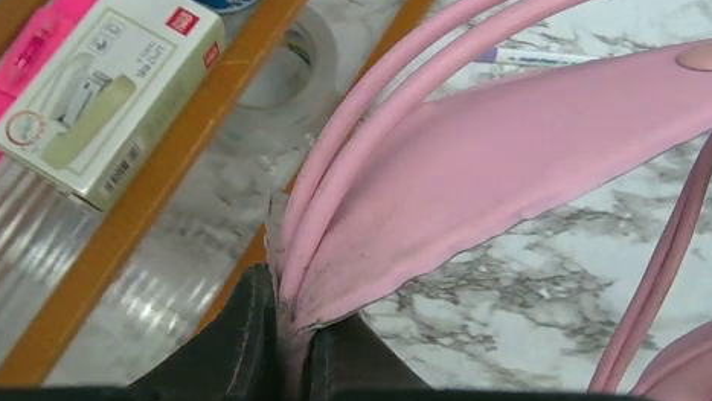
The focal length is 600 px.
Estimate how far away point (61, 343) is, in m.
0.279
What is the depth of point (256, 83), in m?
0.439
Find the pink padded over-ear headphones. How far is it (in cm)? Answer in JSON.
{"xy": [401, 191], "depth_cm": 11.1}
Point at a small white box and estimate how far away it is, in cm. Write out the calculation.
Pixel: (93, 115)
Edge pixels: (60, 48), (168, 125)
Apparent size = √((168 - 60)² + (125 - 48)²) = 133 px
Real size ≈ 6.1 cm
Depth = focal length · real size / apparent size = 600 · 6.1 / 133 = 27.5 cm
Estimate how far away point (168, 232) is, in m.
0.454
